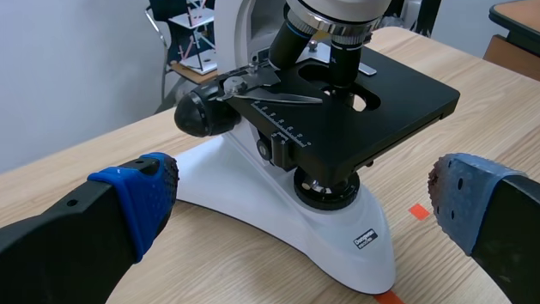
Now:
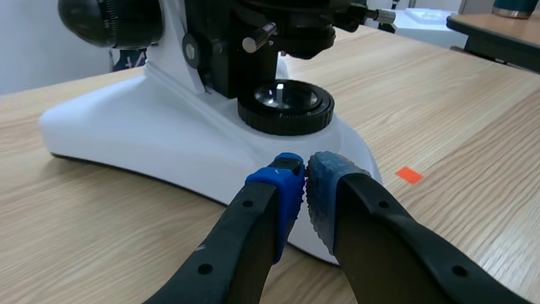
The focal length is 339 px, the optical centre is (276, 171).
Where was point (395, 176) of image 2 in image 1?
[407, 213]
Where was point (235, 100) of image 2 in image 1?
[291, 173]
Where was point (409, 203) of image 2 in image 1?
[414, 238]
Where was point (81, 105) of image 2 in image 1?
[183, 165]
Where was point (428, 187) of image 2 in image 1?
[432, 223]
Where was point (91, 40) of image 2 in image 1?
[194, 135]
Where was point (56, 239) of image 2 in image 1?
[179, 262]
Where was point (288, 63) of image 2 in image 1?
hidden
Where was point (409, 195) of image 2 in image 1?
[416, 230]
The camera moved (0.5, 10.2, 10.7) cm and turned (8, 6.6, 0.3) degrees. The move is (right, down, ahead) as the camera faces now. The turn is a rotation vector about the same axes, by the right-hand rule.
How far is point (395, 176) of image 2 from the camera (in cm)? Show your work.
Same point in image 1: (407, 213)
Lens distortion: small
Corrected for the turn = (407, 213) rotated by (-8, -6.6, -0.3) degrees = (367, 259)
Disparity in y = 259 − 176 = 83 px
Pixels from centre = 259 − 171 = 88 px
Depth = (focal length × move down − pixels from centre × move ahead) / disparity = (339 × 10.2 − 88 × 10.7) / 83 = (3457.8 − 941.6) / 83 = 2516.2 / 83 = 30.3 cm
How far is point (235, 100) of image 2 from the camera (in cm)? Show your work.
Same point in image 1: (291, 173)
Lens distortion: small
Corrected for the turn = (291, 173) rotated by (-8, -6.6, -0.3) degrees = (252, 221)
Disparity in y = 221 − 100 = 121 px
Pixels from centre = 221 − 171 = 50 px
Depth = (focal length × move down − pixels from centre × move ahead) / disparity = (339 × 10.2 − 50 × 10.7) / 121 = (3457.8 − 535) / 121 = 2922.8 / 121 = 24.2 cm
